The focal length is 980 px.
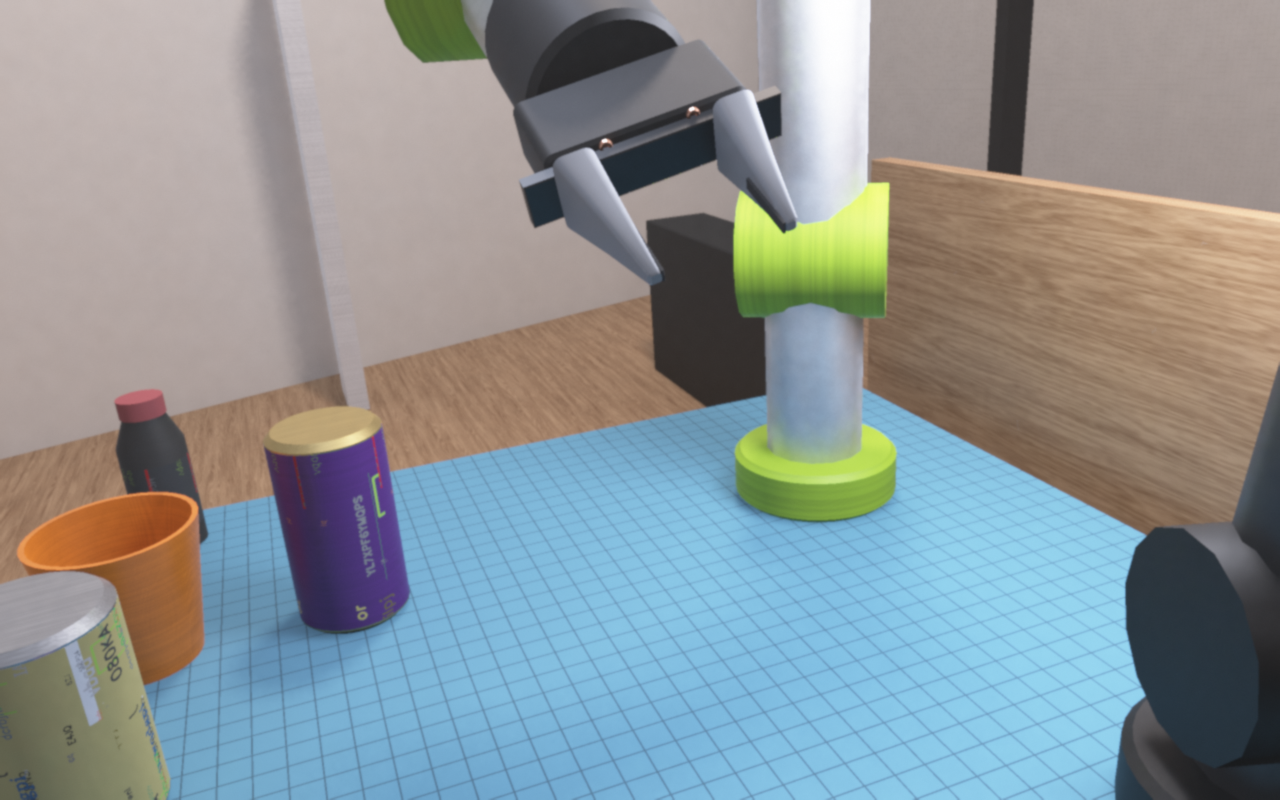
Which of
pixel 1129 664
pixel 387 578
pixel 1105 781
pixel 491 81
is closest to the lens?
pixel 1105 781

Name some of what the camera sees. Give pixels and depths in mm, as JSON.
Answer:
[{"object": "cup", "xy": [140, 577], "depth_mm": 516}]

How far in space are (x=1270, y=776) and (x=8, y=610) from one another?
502 millimetres

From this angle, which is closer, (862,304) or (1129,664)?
(1129,664)

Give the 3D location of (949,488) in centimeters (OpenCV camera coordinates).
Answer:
(22.3, 6.4, 70.6)

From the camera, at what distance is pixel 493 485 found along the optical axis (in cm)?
76.1

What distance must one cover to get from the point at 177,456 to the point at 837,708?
471 millimetres

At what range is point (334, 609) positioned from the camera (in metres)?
0.57

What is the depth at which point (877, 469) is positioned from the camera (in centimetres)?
66.8

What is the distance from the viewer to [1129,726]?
41.3 cm

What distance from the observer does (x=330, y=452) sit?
0.54m

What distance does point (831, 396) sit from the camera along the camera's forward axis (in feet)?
2.17

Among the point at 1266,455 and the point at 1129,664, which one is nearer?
the point at 1266,455

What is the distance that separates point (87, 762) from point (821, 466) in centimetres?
45.5

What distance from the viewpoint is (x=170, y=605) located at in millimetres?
536

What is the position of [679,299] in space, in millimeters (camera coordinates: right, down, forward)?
(111, -281, 2742)

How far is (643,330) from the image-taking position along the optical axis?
3.46 meters

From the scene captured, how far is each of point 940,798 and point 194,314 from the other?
9.496 ft
